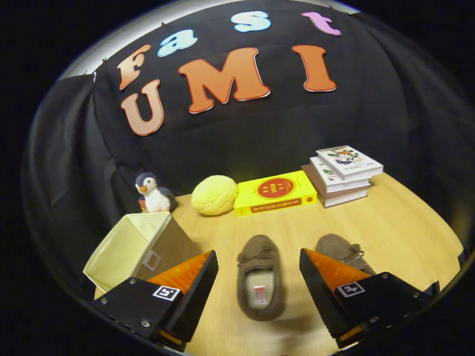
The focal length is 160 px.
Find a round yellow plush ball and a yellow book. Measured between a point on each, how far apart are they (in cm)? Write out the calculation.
Round yellow plush ball: pixel (215, 194), depth ≈ 47.7 cm
Yellow book: pixel (275, 192), depth ≈ 50.3 cm
Difference across the image ≈ 18.4 cm
Depth difference = 50.3 − 47.7 = 2.6 cm
Straight-line distance = √(difference across the image² + depth difference²) = √(18.4² + 2.6²) = 18.6 cm
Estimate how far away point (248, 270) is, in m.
0.256
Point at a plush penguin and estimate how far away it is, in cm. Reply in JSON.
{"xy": [153, 193], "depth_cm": 53.7}
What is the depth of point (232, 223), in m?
0.466
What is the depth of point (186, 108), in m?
0.585
